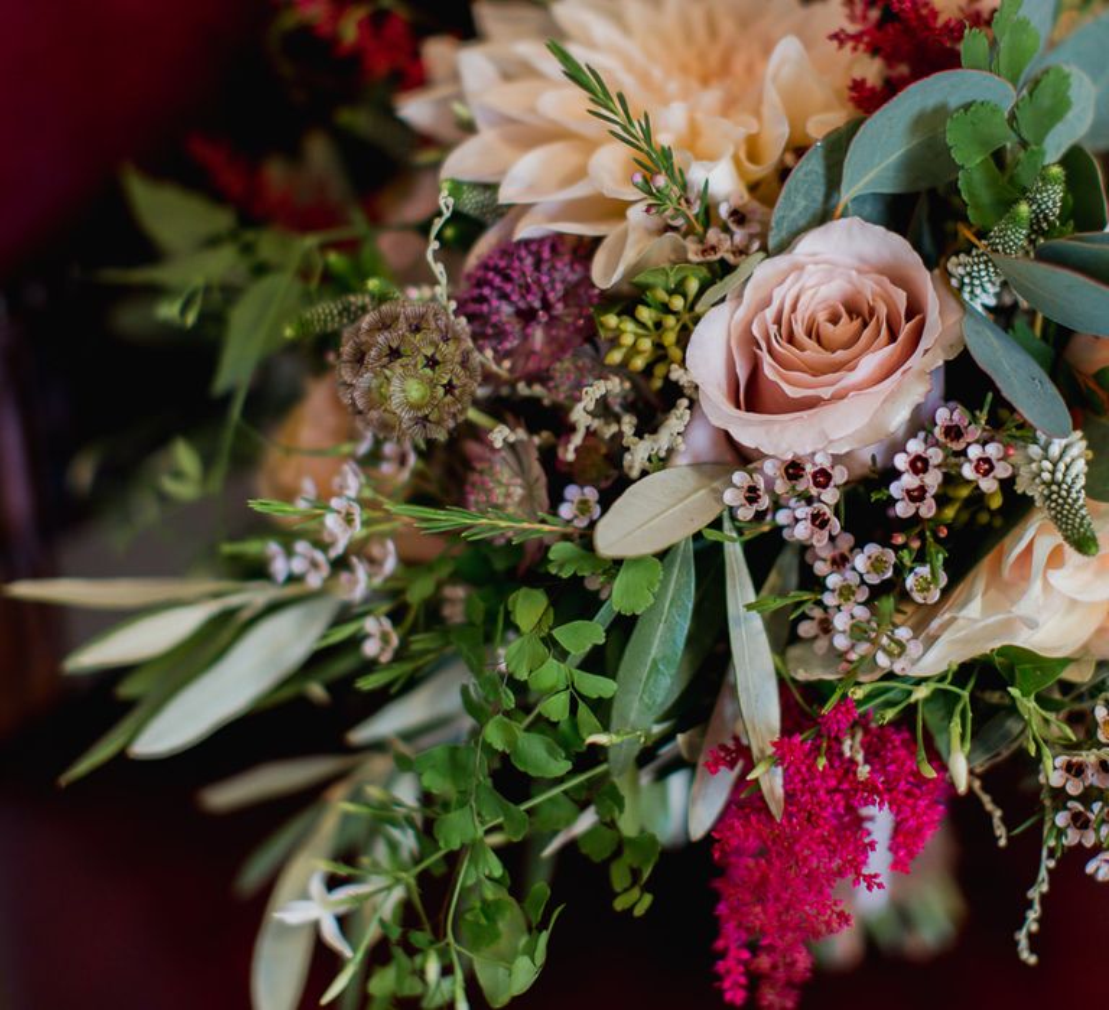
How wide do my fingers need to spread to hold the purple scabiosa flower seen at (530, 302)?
I'd say 3.1 cm.

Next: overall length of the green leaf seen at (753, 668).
Roughly 6.3 cm.

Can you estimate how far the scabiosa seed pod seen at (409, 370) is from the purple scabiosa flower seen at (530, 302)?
My estimate is 3.6 cm.

